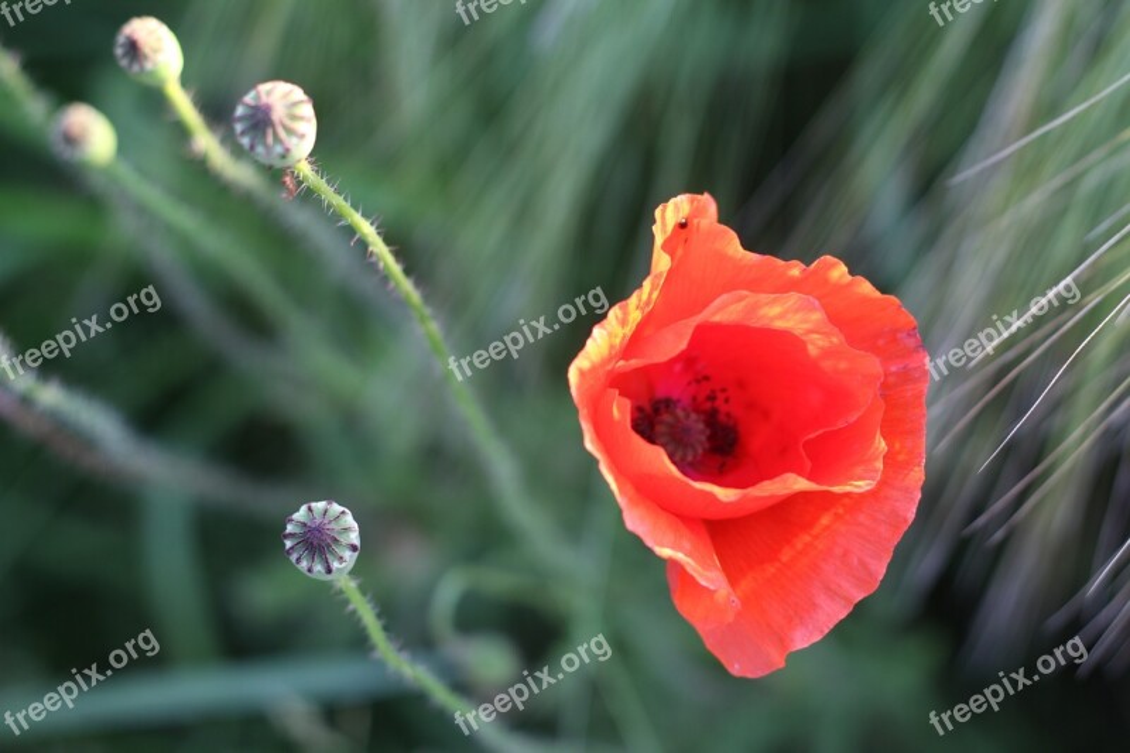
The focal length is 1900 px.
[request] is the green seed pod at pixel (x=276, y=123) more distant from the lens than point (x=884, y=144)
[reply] no
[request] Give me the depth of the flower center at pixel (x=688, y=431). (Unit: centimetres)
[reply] 32
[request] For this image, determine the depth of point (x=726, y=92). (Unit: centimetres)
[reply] 40
